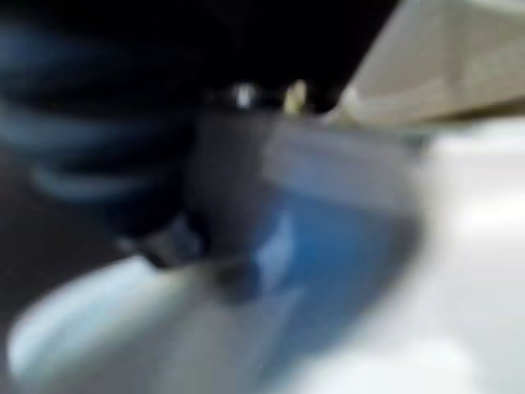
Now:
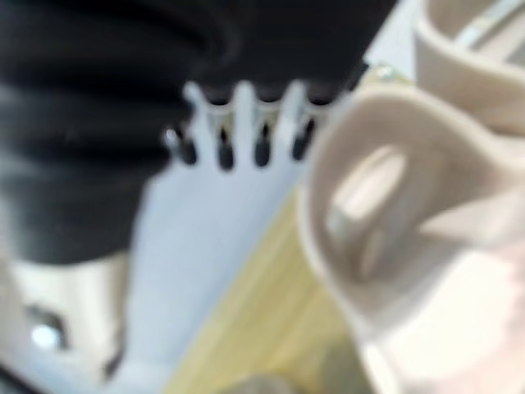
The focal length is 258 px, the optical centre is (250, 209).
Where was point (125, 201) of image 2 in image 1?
on the gripper
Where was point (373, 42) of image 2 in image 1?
moved
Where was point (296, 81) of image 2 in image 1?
moved
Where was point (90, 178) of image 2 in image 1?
on the gripper
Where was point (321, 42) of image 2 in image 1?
on the gripper
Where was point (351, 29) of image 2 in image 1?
on the gripper
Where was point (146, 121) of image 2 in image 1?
on the gripper
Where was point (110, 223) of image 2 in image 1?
on the gripper
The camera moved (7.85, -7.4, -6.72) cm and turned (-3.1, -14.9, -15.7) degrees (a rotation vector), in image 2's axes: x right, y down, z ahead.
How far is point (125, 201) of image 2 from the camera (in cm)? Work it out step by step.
Same point in image 1: it moves with the camera, so can't triangulate
Depth by eye ≈ 7.1 cm
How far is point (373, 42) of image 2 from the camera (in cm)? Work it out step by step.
Same point in image 1: it moved, so can't triangulate
Depth by eye ≈ 6.8 cm
